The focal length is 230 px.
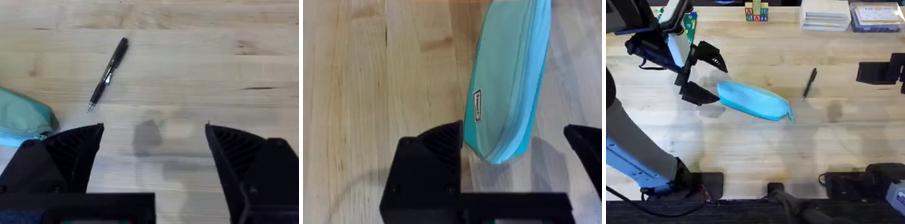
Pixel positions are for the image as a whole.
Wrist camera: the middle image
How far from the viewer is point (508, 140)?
8.20 inches

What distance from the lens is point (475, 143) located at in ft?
0.853

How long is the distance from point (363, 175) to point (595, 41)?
35.7cm

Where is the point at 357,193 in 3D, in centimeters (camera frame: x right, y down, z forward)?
(-10.5, 9.0, 25.7)

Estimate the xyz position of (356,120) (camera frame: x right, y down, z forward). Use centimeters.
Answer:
(-11.6, 1.0, 28.2)

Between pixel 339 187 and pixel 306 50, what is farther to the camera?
pixel 306 50

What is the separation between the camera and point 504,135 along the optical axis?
8.16 inches

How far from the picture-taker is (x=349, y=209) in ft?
0.828

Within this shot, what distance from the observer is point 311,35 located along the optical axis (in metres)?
0.318

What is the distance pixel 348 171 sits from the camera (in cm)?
26.4

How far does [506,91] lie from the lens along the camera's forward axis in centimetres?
19.9

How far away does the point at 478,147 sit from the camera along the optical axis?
0.253 metres

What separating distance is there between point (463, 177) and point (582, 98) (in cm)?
18.7

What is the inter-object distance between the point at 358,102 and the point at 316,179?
9.9 cm

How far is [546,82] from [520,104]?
0.434 feet

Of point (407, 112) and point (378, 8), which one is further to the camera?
point (378, 8)

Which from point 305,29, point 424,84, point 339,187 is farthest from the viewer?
point 305,29

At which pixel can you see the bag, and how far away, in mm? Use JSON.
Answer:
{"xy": [512, 74], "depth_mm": 198}
